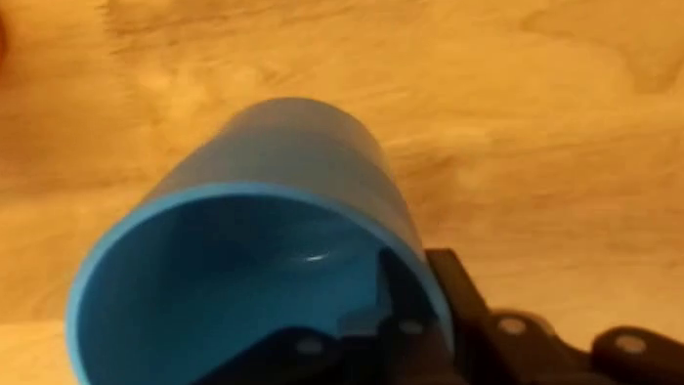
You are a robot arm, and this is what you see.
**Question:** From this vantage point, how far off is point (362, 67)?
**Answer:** Its depth is about 30.3 cm.

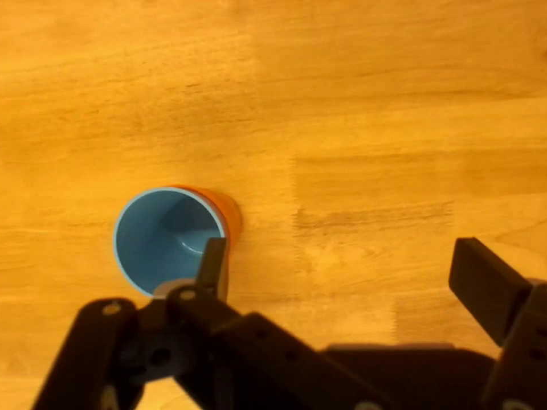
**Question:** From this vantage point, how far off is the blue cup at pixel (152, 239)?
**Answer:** Its depth is about 35.1 cm.

